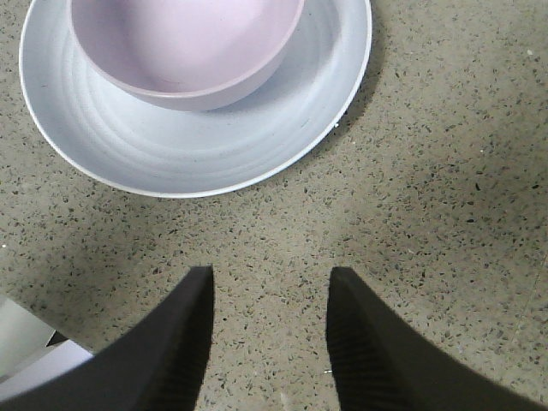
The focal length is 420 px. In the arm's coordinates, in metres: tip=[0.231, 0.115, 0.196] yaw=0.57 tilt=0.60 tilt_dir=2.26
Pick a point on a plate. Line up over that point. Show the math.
Plate: at (139, 147)
Where the gripper would land: (288, 297)
Gap right in the image ≈ -0.093 m
Gap up in the image ≈ 0.089 m
Image right, in the arm's axes = (cos(yaw), sin(yaw)) = (cos(0.57), sin(0.57)) = (0.842, 0.540)
Image up, in the arm's axes = (-sin(yaw), cos(yaw)) = (-0.540, 0.842)
Move = gap right × image right + gap up × image up = -0.093 × (0.842, 0.540) + 0.089 × (-0.540, 0.842) = (-0.126, 0.025) m
Target = tip + move = (0.231, 0.115) + (-0.126, 0.025) = (0.105, 0.140) m
Distance to move = √((-0.126)² + 0.025²) = 0.128 m
Lined up before the move (within 0.02 m)? 0.128 ≥ 0.02, so no
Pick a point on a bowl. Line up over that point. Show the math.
Bowl: at (181, 55)
Where the gripper would land: (288, 297)
Gap right in the image ≈ -0.071 m
Gap up in the image ≈ 0.156 m
Image right, in the arm's axes = (cos(yaw), sin(yaw)) = (cos(0.57), sin(0.57)) = (0.842, 0.540)
Image up, in the arm's axes = (-sin(yaw), cos(yaw)) = (-0.540, 0.842)
Move = gap right × image right + gap up × image up = -0.071 × (0.842, 0.540) + 0.156 × (-0.540, 0.842) = (-0.144, 0.093) m
Target = tip + move = (0.231, 0.115) + (-0.144, 0.093) = (0.087, 0.208) m
Distance to move = √((-0.144)² + 0.093²) = 0.171 m
Lined up before the move (within 0.02 m)? 0.171 ≥ 0.02, so no
